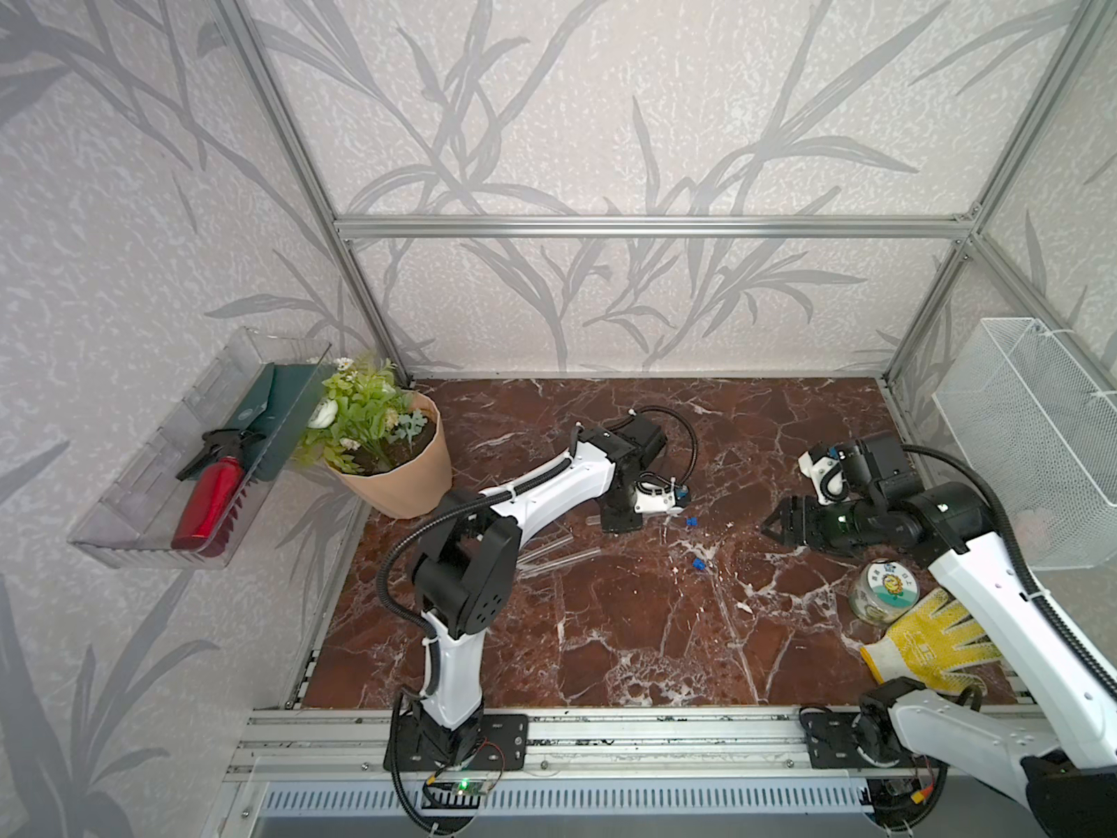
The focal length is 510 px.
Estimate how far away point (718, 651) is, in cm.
83.8
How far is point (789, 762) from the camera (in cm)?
73.2
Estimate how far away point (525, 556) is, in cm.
93.4
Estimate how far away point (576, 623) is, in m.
0.864
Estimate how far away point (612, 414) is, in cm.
115.8
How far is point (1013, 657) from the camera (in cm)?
44.8
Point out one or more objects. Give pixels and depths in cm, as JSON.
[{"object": "aluminium base rail", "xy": [759, 749], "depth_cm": 74.8}, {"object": "yellow work glove", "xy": [919, 646], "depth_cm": 83.3}, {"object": "terracotta pot with green plant", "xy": [388, 447], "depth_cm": 95.4}]
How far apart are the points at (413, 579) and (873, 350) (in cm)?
110.9
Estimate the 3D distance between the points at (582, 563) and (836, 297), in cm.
77.4
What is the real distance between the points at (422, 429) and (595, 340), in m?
0.447
